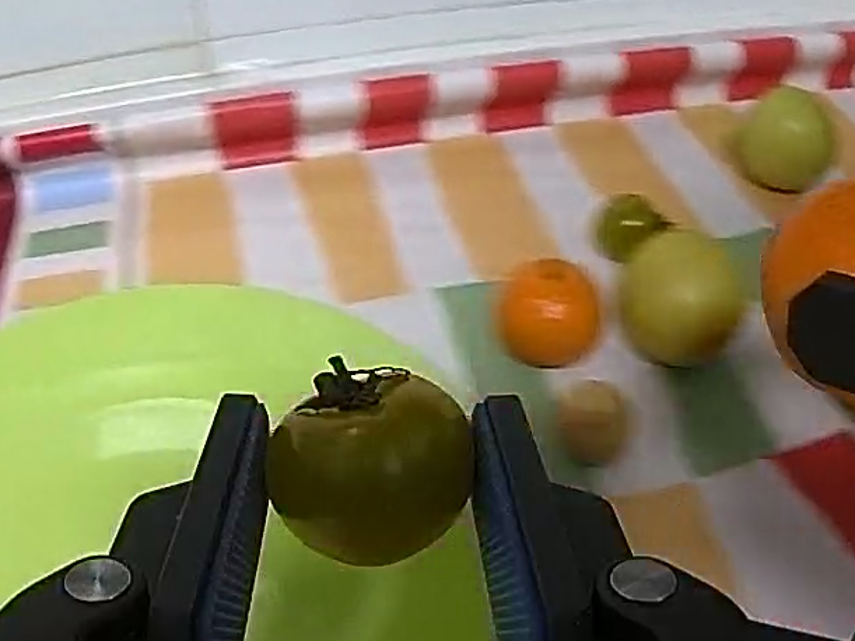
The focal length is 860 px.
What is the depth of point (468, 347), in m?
0.319
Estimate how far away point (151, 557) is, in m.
0.083
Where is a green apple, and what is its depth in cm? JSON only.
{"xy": [788, 136], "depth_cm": 36.9}
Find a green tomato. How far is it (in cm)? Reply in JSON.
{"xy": [372, 465], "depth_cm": 10.7}
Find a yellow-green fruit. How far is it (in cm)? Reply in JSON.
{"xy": [680, 294], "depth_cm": 28.4}
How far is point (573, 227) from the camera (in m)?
0.375
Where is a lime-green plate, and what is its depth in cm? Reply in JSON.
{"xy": [44, 511], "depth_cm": 25.4}
